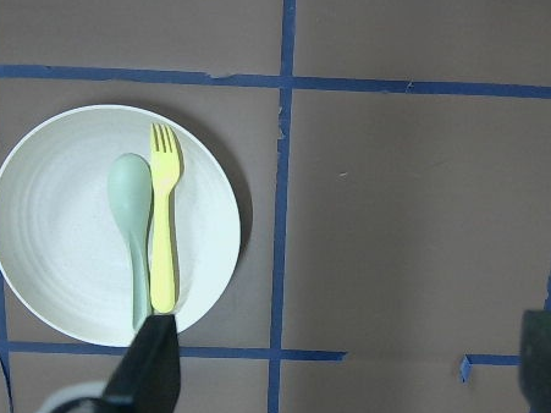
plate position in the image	(54, 230)
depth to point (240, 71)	45.3 cm.
